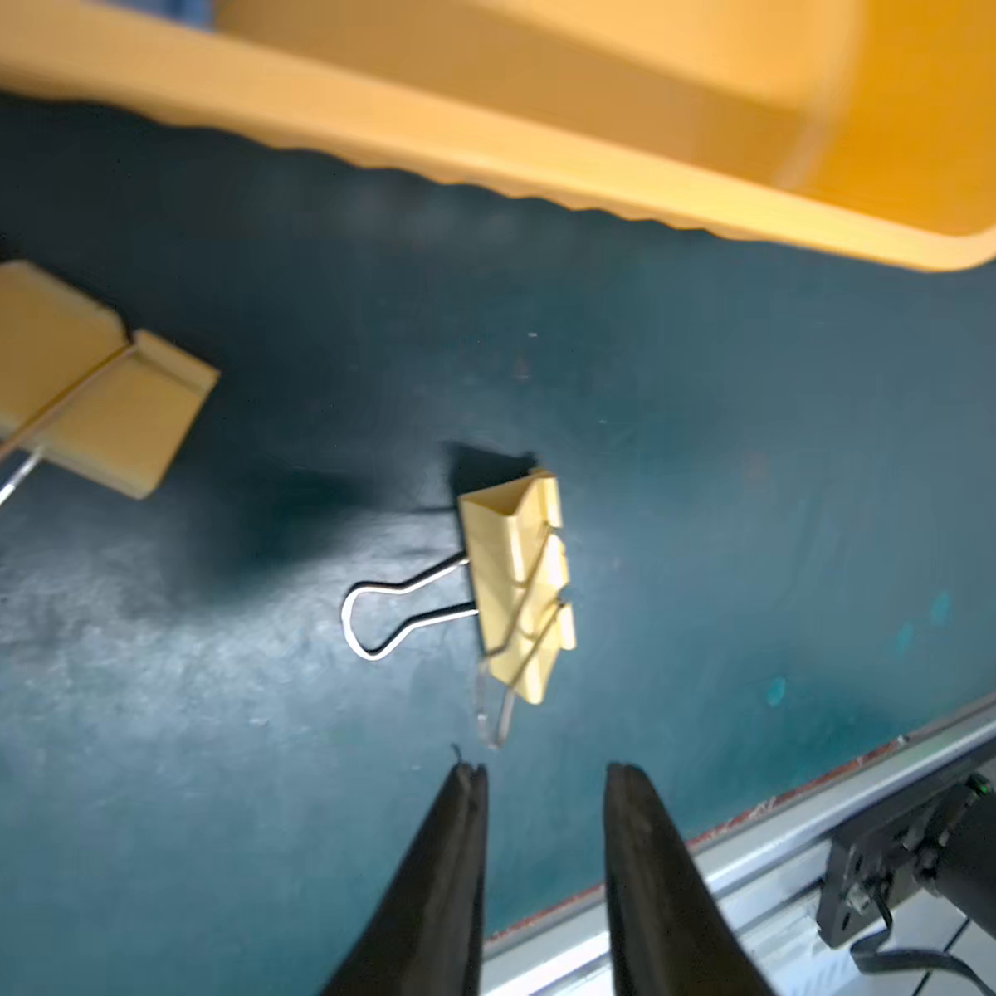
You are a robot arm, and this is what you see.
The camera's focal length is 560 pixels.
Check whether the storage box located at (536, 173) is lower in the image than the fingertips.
No.

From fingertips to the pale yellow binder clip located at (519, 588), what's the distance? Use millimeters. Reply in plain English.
Distance from the fingertips to the pale yellow binder clip located at (519, 588): 55 millimeters.

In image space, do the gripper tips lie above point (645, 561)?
No.

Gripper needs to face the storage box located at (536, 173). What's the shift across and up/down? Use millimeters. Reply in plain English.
The alignment correction needed for the storage box located at (536, 173) in the gripper frame is 2 millimeters left and 89 millimeters up.

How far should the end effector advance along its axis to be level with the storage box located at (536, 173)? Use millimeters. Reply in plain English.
To be level with the storage box located at (536, 173), the gripper must still advance 13 millimeters.

